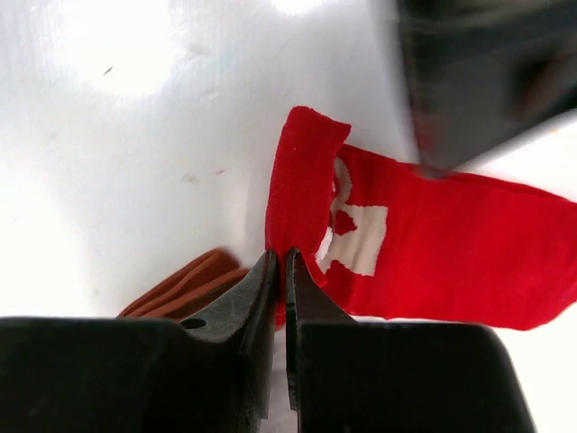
Q: Camera-wise, the red sock at (424, 244) or the spot at pixel (98, 157), which is closer? Reply in plain English.
A: The spot at pixel (98, 157).
Q: Camera-wise, the spot at pixel (37, 108) or the spot at pixel (516, 183), which is closer? Reply in plain English.
A: The spot at pixel (37, 108).
Q: Camera-wise, the spot at pixel (96, 225) or the spot at pixel (526, 182), which is closer? Reply in plain English.
A: The spot at pixel (96, 225).
Q: What's the length of the vector from the red sock at (424, 244) to the spot at pixel (526, 182) (cm)? Reply in plain English.
A: 7.3 centimeters or so.
Q: Estimate how far from the lens the spot at pixel (185, 253) is. Give it in cm. Reply in plain English.
A: I'd estimate 17.8 centimeters.
